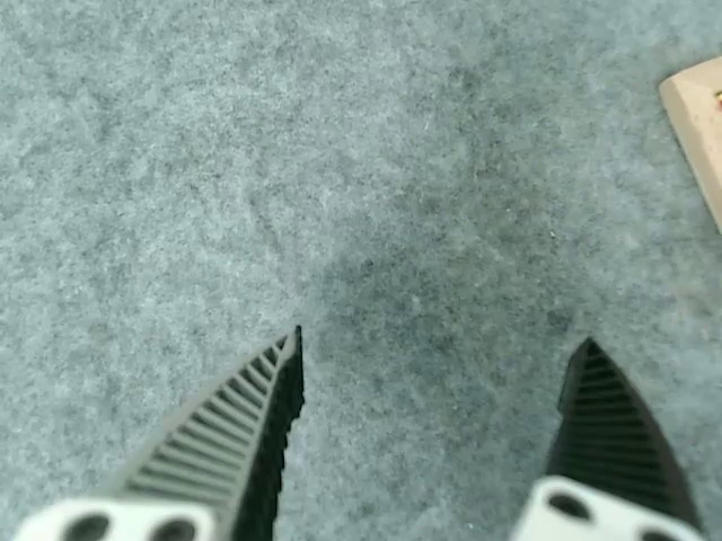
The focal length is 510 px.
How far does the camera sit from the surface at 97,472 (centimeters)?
15.6 centimeters.
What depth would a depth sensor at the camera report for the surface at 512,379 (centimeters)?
15.0 centimeters.
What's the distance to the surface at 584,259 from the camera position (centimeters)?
15.2 centimeters.
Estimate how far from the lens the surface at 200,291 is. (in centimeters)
16.0 centimeters.
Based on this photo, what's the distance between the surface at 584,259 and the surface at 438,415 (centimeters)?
6.3 centimeters.
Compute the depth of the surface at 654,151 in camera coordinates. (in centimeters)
15.3 centimeters.
